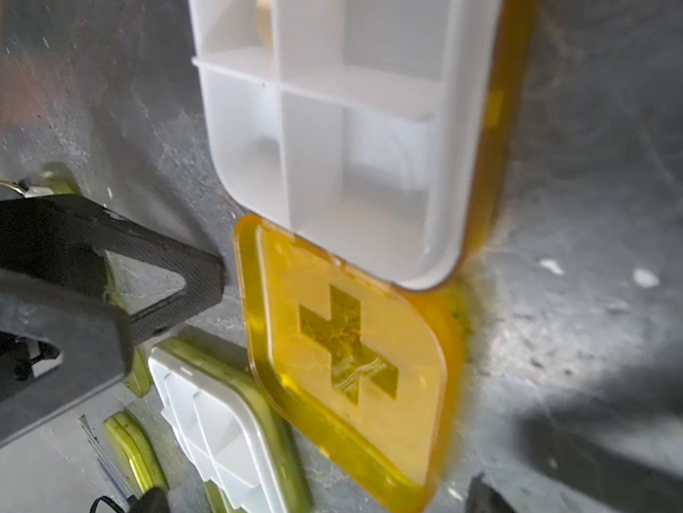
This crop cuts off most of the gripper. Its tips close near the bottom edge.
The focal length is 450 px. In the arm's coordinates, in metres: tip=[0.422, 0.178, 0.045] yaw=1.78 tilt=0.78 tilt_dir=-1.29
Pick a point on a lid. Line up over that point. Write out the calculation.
Lid: at (353, 345)
Where the gripper would land: (418, 418)
Gap right in the picture ≈ -0.023 m
Gap up in the picture ≈ 0.008 m
Picture right, in the arm's axes = (cos(yaw), sin(yaw)) = (cos(1.78), sin(1.78)) = (-0.208, 0.978)
Picture up, in the arm's axes = (-sin(yaw), cos(yaw)) = (-0.978, -0.208)
Move = gap right × picture right + gap up × picture up = -0.023 × (-0.208, 0.978) + 0.008 × (-0.978, -0.208) = (-0.003, -0.024) m
New position = tip + move = (0.422, 0.178) + (-0.003, -0.024) = (0.419, 0.154) m
Distance to move = √((-0.003)² + (-0.024)²) = 0.024 m
Lined up before moving (within 0.02 m)? 0.024 ≥ 0.02, so no
